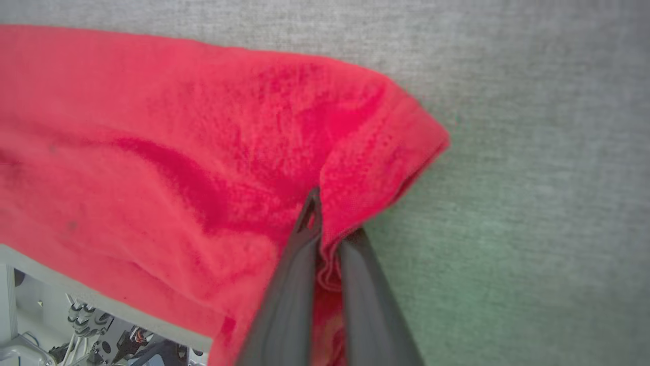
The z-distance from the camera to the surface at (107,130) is 119 millimeters.
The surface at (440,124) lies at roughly 80 millimeters from the camera.
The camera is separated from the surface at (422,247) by 90 millimeters.
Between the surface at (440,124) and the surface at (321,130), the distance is 41 millimeters.
